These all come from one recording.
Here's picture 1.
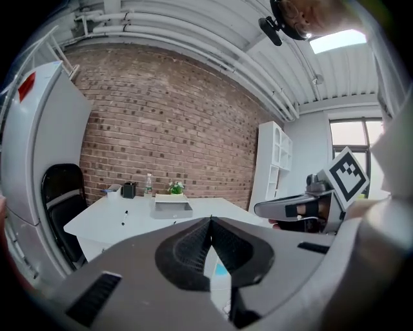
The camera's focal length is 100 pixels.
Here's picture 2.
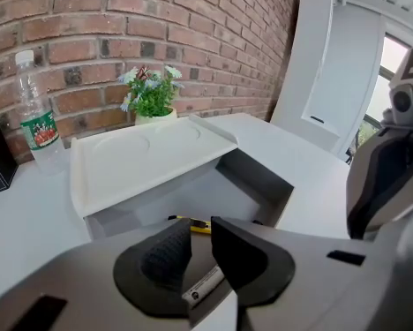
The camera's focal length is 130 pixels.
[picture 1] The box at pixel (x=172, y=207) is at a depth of 66.9 cm.
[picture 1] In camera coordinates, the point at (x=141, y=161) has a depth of 78.7 cm.
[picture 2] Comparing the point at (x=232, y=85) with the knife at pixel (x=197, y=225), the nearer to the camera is the knife at pixel (x=197, y=225).
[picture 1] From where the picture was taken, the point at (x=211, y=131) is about 110.8 cm away.
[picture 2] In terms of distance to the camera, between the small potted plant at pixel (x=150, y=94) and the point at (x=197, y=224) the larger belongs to the small potted plant at pixel (x=150, y=94).
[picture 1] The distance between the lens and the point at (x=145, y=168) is 80.4 cm.
